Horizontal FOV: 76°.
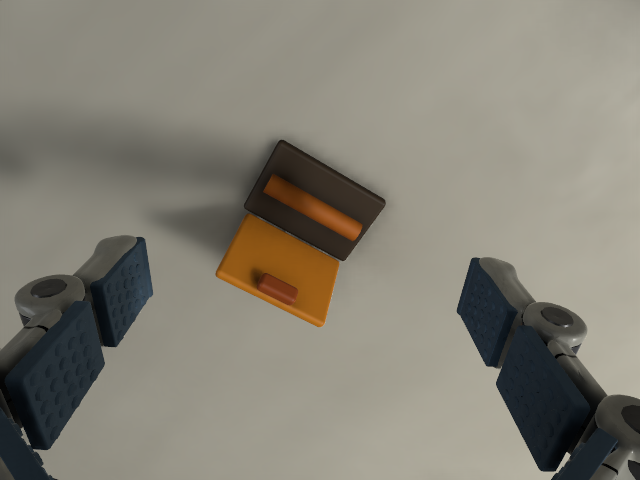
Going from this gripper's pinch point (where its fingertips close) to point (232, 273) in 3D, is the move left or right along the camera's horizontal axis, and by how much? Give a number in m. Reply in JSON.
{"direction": "left", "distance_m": 0.034}

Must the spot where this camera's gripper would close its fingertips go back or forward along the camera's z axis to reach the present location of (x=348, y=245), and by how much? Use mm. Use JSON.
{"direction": "forward", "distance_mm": 71}

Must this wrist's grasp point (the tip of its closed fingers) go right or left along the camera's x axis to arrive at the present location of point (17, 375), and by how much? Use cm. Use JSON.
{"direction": "left", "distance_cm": 5.5}

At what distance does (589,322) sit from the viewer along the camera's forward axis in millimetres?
233

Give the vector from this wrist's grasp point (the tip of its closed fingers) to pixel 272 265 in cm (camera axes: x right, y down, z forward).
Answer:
(-1.8, 0.0, 4.9)

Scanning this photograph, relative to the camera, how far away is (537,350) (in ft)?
0.319

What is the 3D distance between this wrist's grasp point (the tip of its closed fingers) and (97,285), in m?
0.063

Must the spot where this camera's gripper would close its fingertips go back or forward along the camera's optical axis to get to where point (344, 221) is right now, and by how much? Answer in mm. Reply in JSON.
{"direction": "forward", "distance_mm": 58}

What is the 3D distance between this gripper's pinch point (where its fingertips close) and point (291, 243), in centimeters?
6.4

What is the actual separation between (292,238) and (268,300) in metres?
0.038

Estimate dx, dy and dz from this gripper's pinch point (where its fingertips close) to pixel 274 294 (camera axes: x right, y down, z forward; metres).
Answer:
(-0.016, 0.012, 0.036)

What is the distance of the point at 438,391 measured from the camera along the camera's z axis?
0.867 ft

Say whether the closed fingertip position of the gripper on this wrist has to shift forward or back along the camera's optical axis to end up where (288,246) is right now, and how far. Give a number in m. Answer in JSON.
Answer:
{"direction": "forward", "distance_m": 0.060}

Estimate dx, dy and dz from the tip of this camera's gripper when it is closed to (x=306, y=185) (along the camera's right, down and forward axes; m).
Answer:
(-0.003, -0.038, 0.056)

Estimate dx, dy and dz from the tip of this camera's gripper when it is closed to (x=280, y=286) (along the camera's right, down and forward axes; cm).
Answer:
(-1.3, 0.8, 3.7)

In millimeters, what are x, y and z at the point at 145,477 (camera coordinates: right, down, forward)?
(-138, 188, 324)

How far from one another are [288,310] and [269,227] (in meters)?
0.043

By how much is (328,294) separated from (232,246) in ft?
0.165

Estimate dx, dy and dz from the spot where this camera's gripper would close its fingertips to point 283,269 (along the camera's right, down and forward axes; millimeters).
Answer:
(-13, 2, 51)

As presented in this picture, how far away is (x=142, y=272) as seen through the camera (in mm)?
132
